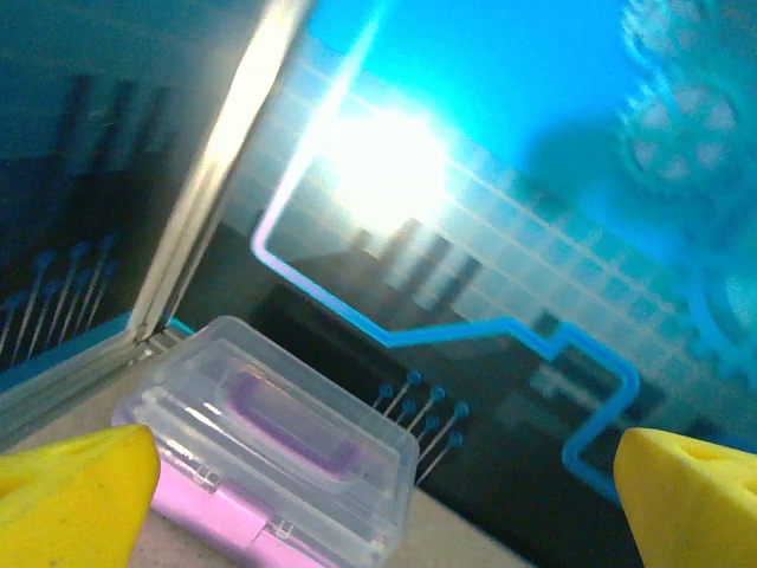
how long is the thing, the lid at (232,407)
A) 6.6 cm B) 3.3 cm C) 13.2 cm D) 26.2 cm
D) 26.2 cm
Need depth of the purple handle at (335,466) from the camera.
A) 39.9 cm B) 68.5 cm
A) 39.9 cm
